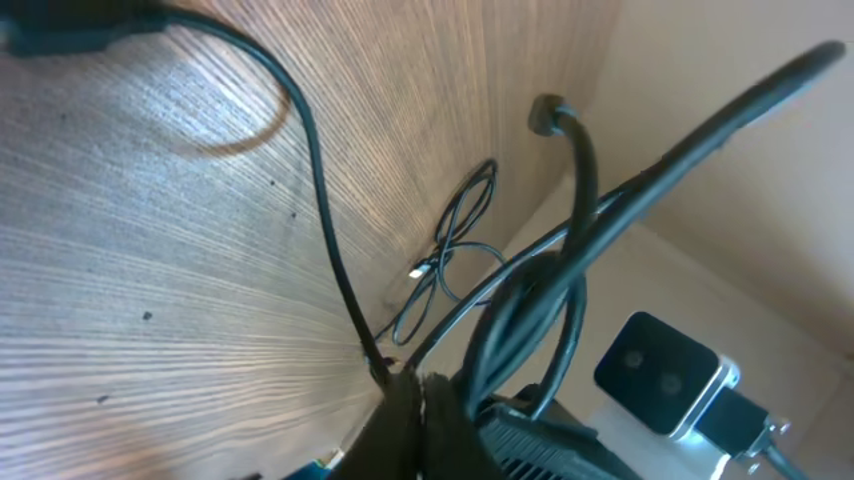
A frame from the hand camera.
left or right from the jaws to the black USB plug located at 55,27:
Left.
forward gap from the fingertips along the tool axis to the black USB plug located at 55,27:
0.06 meters.
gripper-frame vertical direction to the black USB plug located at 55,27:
Up.
